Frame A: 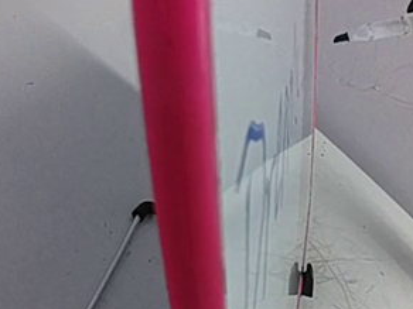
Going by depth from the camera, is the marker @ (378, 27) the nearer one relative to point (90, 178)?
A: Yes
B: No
A: Yes
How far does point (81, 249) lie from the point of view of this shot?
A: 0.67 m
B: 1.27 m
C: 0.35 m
C: 0.35 m
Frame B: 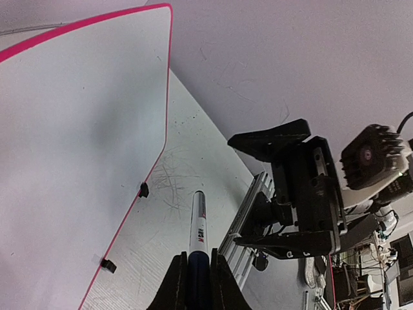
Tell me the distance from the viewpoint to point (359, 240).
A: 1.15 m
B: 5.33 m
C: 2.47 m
A: 1.15 m
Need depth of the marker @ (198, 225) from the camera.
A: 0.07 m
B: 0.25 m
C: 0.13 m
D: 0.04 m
C: 0.13 m
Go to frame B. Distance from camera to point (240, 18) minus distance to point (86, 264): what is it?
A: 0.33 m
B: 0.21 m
A: 0.33 m
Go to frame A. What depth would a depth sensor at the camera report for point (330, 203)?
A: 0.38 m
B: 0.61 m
B: 0.61 m
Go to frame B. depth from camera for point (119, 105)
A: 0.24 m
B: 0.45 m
A: 0.24 m
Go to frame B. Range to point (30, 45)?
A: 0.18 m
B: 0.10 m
B: 0.10 m
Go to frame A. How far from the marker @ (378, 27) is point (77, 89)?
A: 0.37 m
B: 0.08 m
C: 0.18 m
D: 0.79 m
A: 0.37 m
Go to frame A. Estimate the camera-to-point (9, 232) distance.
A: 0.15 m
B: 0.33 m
B: 0.33 m
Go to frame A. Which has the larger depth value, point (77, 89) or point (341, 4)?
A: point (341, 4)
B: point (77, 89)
A: point (341, 4)
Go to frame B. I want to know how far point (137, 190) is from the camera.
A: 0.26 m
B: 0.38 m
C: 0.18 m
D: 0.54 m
B: 0.38 m
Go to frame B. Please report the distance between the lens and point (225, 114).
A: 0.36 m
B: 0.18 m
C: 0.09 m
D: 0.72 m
D: 0.72 m
